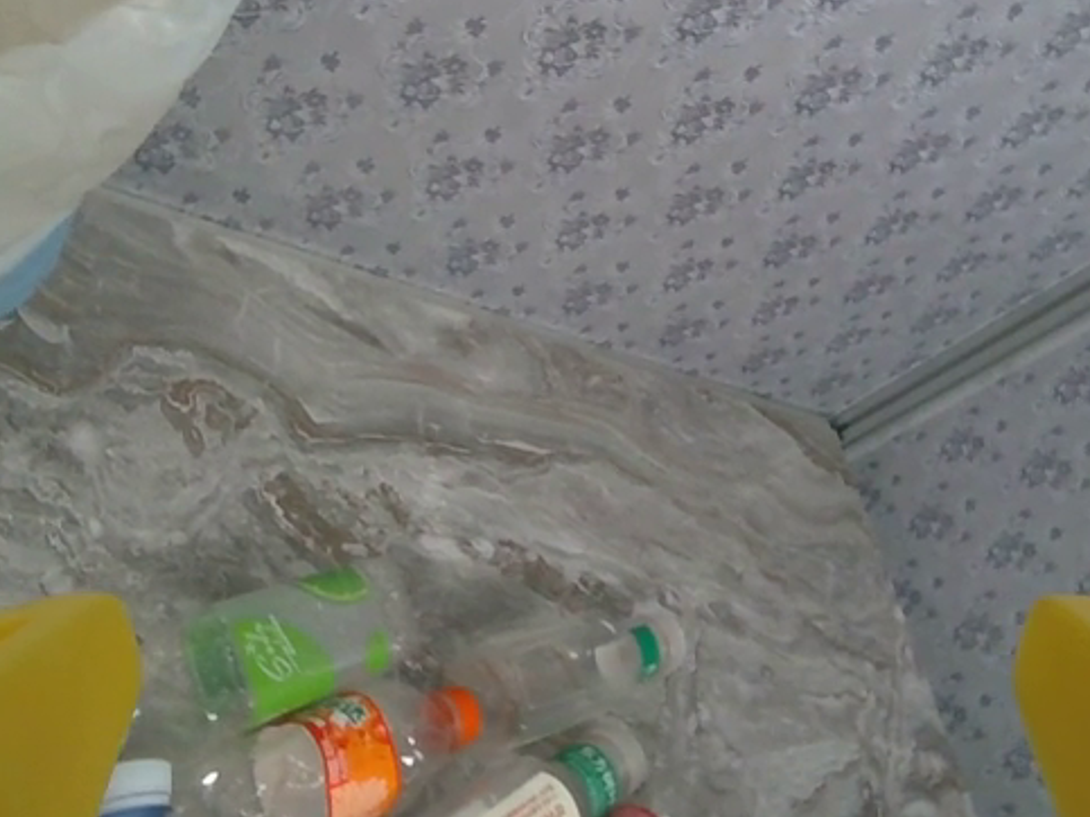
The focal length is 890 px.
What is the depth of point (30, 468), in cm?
43.1
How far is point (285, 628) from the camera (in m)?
0.409
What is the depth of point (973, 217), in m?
0.744
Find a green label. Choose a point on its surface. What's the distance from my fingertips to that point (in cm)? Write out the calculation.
Where the fingertips would meet: at (574, 645), depth ≈ 9.3 cm
Green label: at (287, 666), depth ≈ 39.9 cm
Ahead = object depth − fingertip depth = 39.9 − 9.3 = 30.6 cm
Right of the fingertips ≈ -12.6 cm
Down from the fingertips ≈ 12.6 cm
Distance = √(ahead² + right² + down²) = √(30.6² + (-12.6)² + 12.6²) = 35.4 cm
